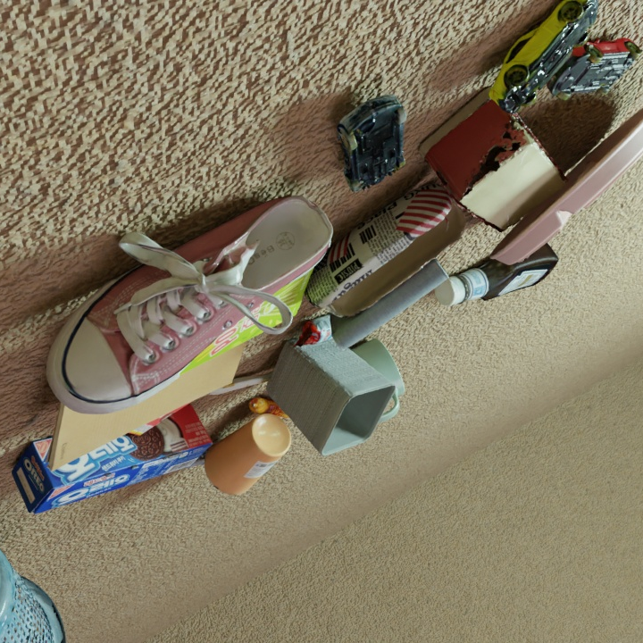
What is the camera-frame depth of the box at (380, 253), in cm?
76.1
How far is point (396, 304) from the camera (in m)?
0.835
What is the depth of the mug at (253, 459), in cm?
107.5
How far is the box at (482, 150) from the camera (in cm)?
74.2
